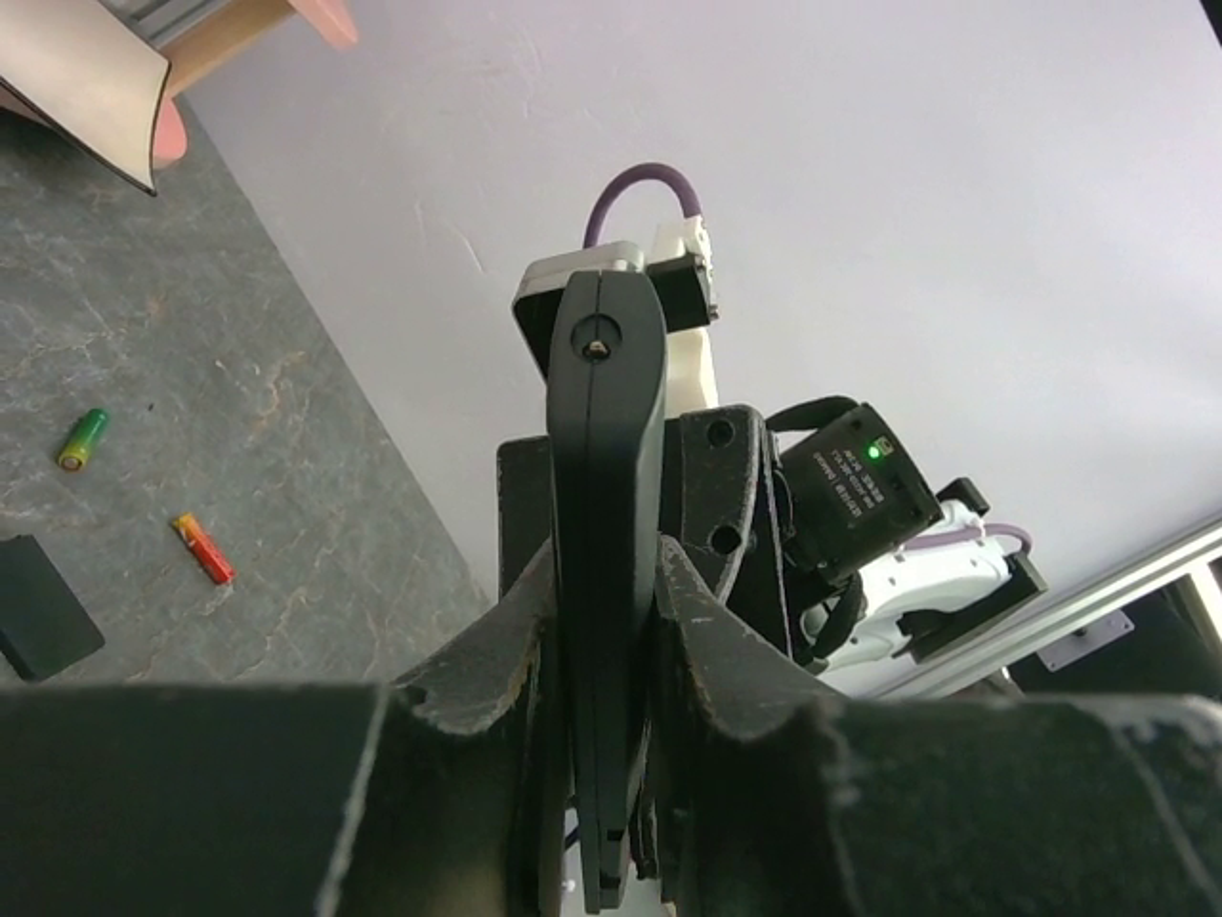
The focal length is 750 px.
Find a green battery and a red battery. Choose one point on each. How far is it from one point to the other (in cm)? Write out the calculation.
Green battery: at (73, 457), depth ≈ 35.1 cm
Red battery: at (201, 545), depth ≈ 40.4 cm
Difference across the image ≈ 5.7 cm
Depth difference = 40.4 − 35.1 = 5.3 cm
Distance = √(difference across the image² + depth difference²) = √(5.7² + 5.3²) = 7.8 cm
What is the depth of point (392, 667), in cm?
53.6
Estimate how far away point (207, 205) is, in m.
0.65
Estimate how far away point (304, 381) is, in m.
0.65
